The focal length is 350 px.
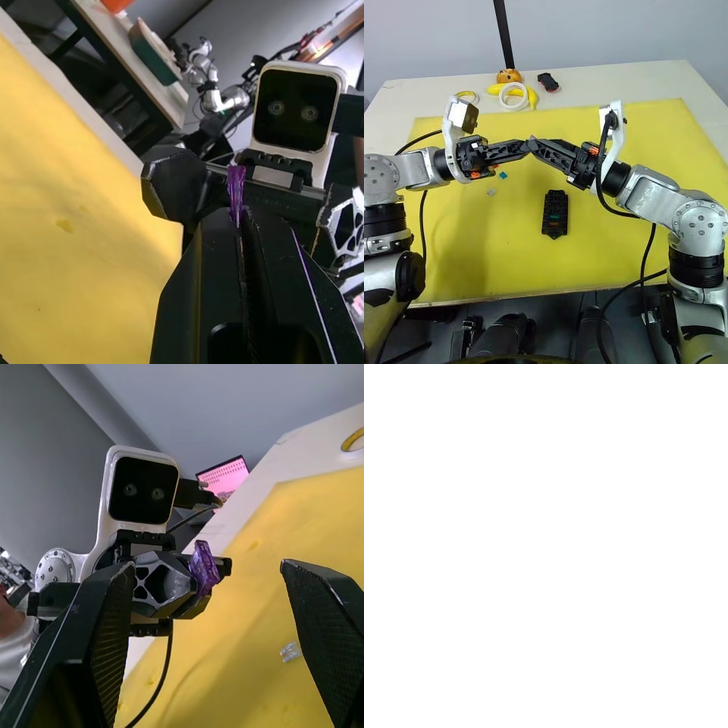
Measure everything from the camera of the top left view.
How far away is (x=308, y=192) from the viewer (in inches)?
6.43

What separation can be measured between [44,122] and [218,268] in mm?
414

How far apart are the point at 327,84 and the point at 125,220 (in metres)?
0.31

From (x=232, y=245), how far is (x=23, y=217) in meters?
0.26

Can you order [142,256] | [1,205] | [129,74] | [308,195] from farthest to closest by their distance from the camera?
[129,74] > [142,256] > [1,205] > [308,195]

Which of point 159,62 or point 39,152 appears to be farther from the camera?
point 159,62

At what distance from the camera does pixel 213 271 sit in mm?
65

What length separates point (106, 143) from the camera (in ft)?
1.84

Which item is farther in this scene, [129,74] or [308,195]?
[129,74]

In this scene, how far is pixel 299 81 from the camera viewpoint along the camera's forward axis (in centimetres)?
18.5

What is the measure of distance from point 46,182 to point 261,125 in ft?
0.77

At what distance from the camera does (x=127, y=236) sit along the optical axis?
1.362 feet

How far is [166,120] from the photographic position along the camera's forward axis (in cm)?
118.6

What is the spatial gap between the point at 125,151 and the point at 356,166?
23.62 inches

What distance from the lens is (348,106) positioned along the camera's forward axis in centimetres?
18.5

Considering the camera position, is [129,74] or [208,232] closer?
[208,232]

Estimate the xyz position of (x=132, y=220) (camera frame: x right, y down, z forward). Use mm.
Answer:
(-63, 50, 450)

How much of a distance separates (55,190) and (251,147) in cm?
22.5

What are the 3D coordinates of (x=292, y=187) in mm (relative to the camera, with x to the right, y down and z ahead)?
(53, 3, 167)

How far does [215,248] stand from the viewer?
0.234ft

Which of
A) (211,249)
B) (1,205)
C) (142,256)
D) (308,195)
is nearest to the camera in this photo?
(211,249)

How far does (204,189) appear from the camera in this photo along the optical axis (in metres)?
0.18

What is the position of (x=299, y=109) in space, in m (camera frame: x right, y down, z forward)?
(0.065, -0.040, 0.191)
